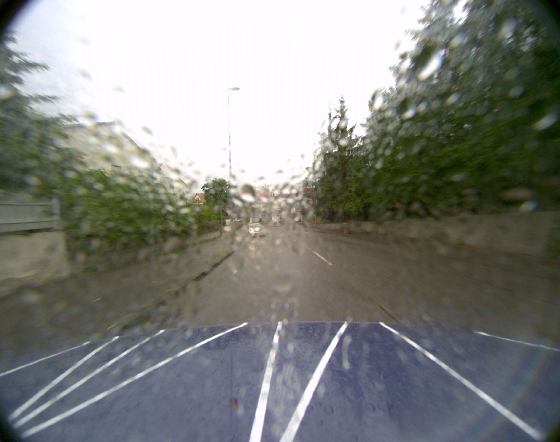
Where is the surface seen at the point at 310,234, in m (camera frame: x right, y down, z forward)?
(3.01, 1.14, 20.12)

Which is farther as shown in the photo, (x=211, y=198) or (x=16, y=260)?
(x=211, y=198)

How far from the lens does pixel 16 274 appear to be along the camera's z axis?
13.6ft

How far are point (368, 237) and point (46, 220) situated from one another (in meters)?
14.7

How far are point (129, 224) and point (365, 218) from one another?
640 inches

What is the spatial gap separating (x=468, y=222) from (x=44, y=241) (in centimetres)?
1367

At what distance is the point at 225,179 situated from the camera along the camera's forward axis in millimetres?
66052

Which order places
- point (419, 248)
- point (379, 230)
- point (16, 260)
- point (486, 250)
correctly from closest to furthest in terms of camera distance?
point (16, 260)
point (486, 250)
point (419, 248)
point (379, 230)

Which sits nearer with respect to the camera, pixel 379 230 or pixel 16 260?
pixel 16 260

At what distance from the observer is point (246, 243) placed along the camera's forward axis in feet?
53.3

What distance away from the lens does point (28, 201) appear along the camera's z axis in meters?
4.38

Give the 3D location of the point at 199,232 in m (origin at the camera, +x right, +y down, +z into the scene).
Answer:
(-5.93, 0.68, 14.19)

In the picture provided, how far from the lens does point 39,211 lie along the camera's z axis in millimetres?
4582

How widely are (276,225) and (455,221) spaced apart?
32223mm

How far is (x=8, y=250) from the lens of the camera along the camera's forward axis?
404 cm

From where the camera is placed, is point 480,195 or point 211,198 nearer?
point 480,195

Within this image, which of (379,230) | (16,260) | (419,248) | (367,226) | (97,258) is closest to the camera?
(16,260)

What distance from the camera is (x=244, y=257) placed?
9.63m

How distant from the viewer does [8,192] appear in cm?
420

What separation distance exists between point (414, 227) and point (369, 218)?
389 centimetres

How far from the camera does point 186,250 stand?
37.2ft

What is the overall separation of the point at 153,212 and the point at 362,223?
588 inches

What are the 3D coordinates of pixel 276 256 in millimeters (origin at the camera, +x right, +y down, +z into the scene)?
(-211, 1552, 9241)
